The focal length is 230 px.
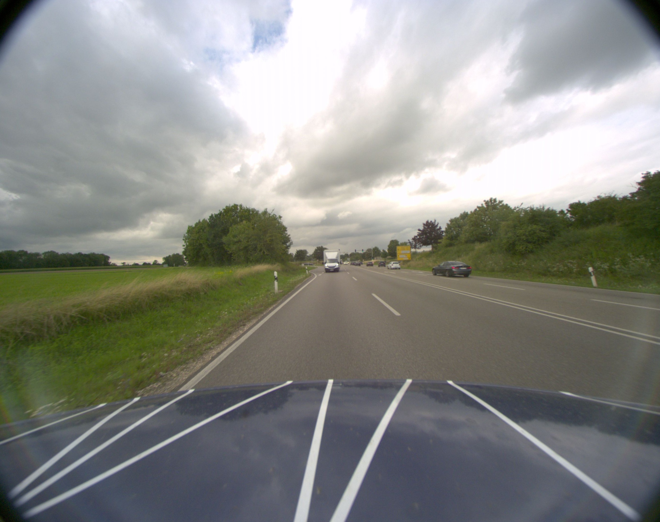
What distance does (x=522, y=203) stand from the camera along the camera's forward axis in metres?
34.3

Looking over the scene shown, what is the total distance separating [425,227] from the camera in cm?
4987

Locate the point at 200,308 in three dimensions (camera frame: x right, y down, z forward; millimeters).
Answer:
(-4888, 1673, 8628)

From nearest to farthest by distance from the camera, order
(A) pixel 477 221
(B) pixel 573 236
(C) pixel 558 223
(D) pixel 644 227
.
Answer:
(D) pixel 644 227 < (B) pixel 573 236 < (C) pixel 558 223 < (A) pixel 477 221

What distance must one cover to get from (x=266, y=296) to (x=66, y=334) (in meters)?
5.91

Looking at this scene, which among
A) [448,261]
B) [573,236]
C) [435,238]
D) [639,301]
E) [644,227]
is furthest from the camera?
[435,238]

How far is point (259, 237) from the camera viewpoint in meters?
30.3

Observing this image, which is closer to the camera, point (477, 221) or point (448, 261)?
point (448, 261)

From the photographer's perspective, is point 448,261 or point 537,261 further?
point 448,261

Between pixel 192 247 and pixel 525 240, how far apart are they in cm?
6327

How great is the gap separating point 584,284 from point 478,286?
23.2 feet

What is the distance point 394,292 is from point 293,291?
533 centimetres

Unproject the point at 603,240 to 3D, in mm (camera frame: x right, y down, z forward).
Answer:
(20040, -1718, 17049)

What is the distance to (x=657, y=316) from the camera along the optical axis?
635 centimetres

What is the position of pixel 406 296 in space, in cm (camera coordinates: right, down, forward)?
(333, 146, 1030)

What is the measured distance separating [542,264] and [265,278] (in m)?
22.3

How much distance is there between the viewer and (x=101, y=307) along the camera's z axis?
6265 millimetres

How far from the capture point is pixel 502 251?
26.6 m

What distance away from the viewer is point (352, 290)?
1219 cm

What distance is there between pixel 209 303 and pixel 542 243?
90.0 ft

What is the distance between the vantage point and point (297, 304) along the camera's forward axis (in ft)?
29.5

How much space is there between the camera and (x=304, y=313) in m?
7.42

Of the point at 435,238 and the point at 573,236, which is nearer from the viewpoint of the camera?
the point at 573,236
